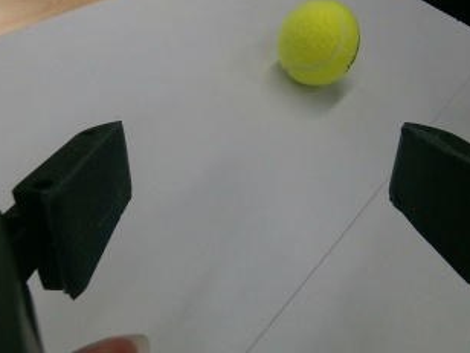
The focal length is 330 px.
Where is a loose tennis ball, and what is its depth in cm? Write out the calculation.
Position in the image: (319, 40)
Opposite edges: (278, 42), (359, 42)
Size in pixels = 359 - 278 = 81 px
Actual size ≈ 6.2 cm
Distance = focal length × actual size / size in pixels = 330 × 6.2 / 81 = 25.3 cm
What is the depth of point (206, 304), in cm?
17.9
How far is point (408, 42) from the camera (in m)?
0.36
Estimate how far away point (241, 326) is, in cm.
17.6
